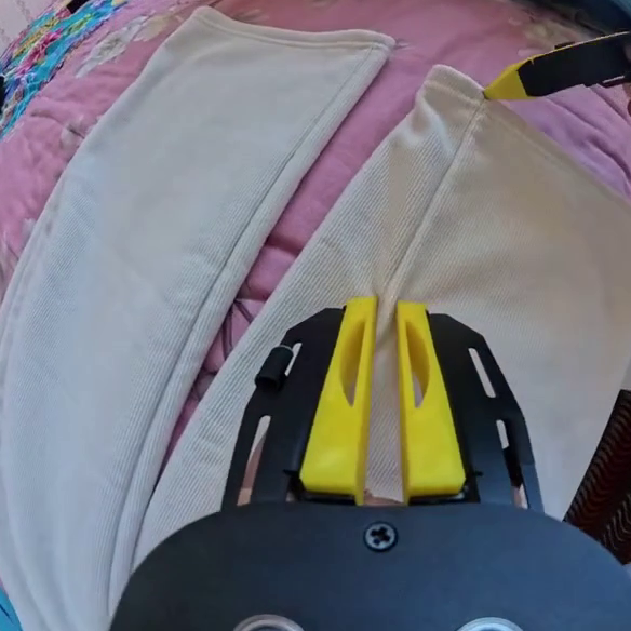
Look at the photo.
Is the surface at (290, 158) or the surface at (285, 432) the nearer one?
The surface at (285, 432).
Is the surface at (170, 512) or the surface at (266, 139) the nearer one?
The surface at (170, 512).
Distance between the surface at (285, 432) and the surface at (266, 139) please
Roughly is fine.
~22 cm.
Distance of the surface at (252, 235) from the lens? Roughly is fine.
~19 cm.
